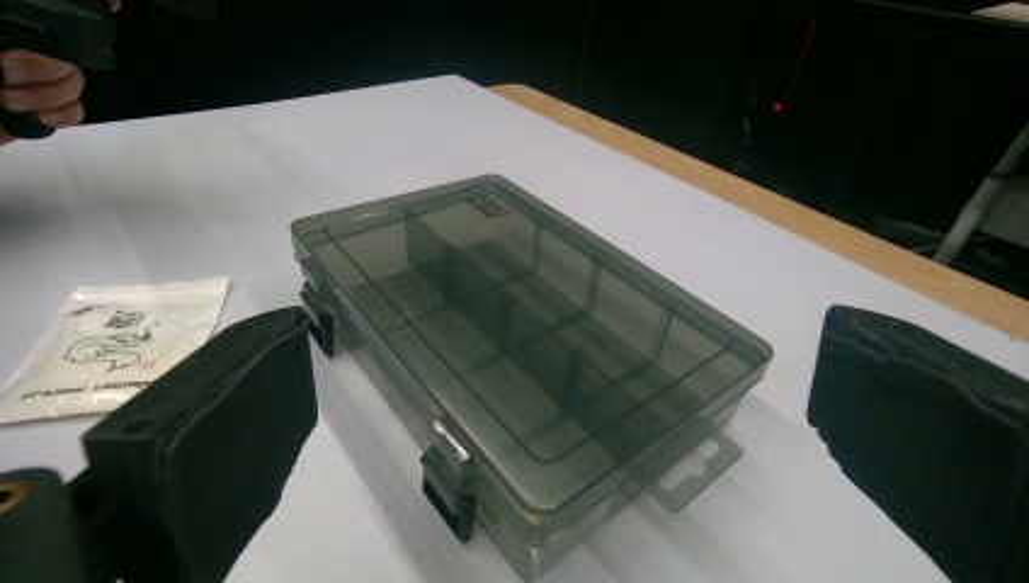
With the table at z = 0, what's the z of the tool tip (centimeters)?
11.8
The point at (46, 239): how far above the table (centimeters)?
0.0
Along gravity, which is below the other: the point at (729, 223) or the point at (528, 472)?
point at (729, 223)
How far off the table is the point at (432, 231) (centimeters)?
4.1
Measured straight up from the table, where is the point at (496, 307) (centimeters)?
3.9
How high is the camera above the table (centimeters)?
19.1
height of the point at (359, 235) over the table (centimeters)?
4.6
